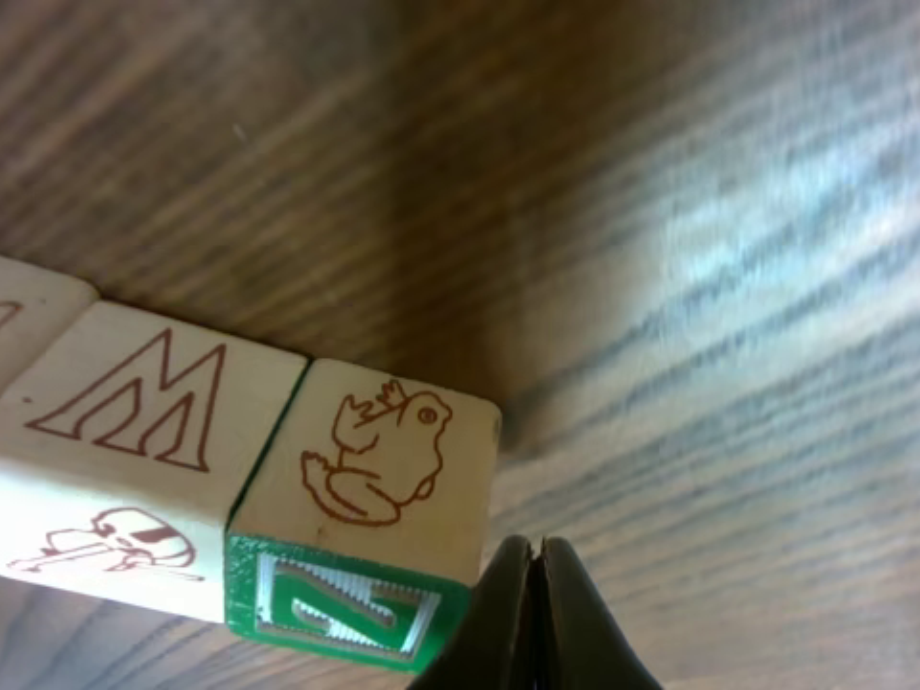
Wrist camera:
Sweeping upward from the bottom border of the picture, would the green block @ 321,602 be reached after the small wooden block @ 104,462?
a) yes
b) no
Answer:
b
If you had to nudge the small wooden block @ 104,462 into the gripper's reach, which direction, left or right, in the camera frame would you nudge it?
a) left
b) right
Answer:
b
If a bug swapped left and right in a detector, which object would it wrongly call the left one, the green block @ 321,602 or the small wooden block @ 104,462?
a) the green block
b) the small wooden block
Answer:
a
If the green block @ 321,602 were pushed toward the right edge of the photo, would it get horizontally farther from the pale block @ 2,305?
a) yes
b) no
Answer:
a
